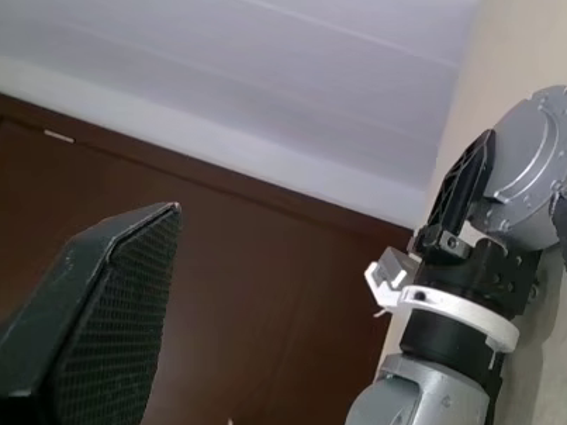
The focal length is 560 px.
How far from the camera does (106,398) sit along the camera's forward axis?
0.07 metres

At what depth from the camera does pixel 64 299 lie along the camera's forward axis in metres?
0.07

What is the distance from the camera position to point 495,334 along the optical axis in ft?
0.88

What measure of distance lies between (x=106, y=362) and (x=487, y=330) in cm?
23.2

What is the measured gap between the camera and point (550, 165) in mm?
262

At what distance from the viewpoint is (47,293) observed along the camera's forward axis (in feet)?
0.23

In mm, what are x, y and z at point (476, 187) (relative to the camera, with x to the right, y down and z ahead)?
(100, -13, 284)

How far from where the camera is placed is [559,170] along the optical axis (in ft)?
0.84

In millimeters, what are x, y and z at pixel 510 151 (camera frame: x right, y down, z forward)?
(118, -32, 281)

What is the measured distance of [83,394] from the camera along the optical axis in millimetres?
68

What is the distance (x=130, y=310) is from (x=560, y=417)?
236mm

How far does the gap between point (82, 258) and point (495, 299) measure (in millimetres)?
238

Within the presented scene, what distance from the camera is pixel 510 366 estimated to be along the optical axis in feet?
1.03

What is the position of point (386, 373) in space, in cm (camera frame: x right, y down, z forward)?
(5.4, 8.3, 29.1)

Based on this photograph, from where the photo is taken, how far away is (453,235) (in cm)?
28.2
